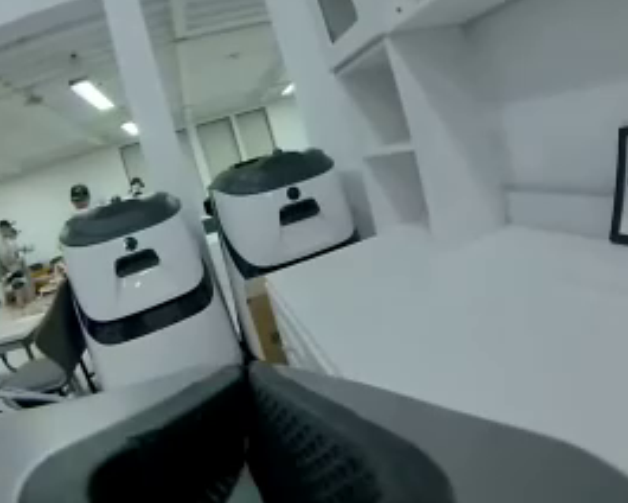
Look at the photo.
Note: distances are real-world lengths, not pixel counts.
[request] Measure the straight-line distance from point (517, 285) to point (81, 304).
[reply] It comes to 142 cm.
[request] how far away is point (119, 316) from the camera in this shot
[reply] Depth: 125 cm.
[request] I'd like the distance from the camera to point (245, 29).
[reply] It's roughly 332 cm from the lens.
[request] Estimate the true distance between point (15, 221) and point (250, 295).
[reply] Estimated: 489 cm.
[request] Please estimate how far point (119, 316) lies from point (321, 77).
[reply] They're about 143 cm apart.
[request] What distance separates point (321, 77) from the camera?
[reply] About 167 cm.
